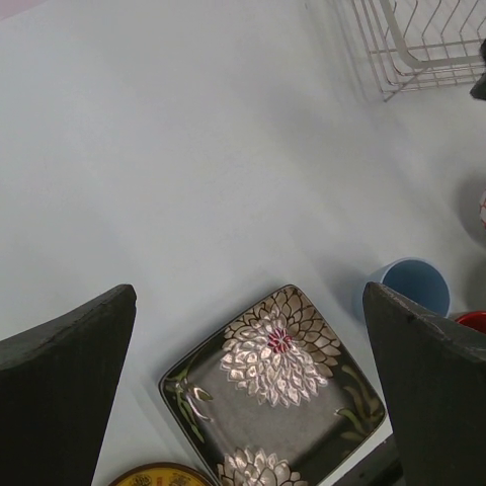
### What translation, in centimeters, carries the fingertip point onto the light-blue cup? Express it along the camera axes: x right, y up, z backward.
(17.3, -1.6, -27.3)

